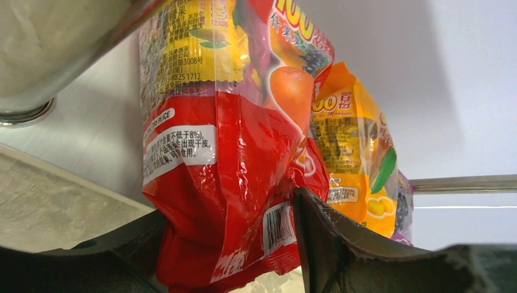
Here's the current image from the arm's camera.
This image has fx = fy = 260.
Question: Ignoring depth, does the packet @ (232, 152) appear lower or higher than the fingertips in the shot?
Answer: In the shot, the packet @ (232, 152) appears higher than the fingertips.

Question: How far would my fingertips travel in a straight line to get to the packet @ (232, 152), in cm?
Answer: It measures 6.6 cm.

